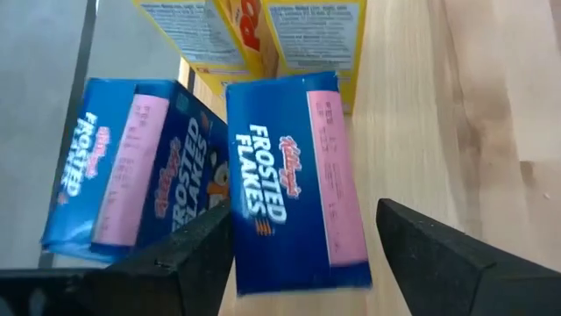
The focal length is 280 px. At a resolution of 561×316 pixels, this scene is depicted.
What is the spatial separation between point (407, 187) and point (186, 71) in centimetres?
22.7

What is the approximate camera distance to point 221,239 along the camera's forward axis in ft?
0.277

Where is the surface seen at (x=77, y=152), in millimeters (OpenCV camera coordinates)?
(-76, -3, 104)

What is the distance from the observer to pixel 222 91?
210 millimetres

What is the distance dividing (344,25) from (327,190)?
0.075 meters

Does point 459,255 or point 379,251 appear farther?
point 379,251

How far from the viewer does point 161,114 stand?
0.106 meters

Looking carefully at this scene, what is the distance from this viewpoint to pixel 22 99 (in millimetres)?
1447

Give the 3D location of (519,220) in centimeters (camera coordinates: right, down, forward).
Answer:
(18.5, 4.7, 21.9)

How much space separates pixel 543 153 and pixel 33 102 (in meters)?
1.930

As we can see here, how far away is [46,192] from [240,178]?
1.621 meters

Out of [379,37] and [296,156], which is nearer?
[296,156]

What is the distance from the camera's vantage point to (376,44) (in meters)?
0.226

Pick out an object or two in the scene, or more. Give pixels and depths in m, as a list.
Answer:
- blue cereal box (296, 180): 0.088 m
- shelf board (421, 105): 0.209 m

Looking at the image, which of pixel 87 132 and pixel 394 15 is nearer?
pixel 87 132

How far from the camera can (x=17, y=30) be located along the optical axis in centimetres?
156.8

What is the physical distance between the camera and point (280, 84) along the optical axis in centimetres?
9.7

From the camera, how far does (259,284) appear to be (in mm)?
83
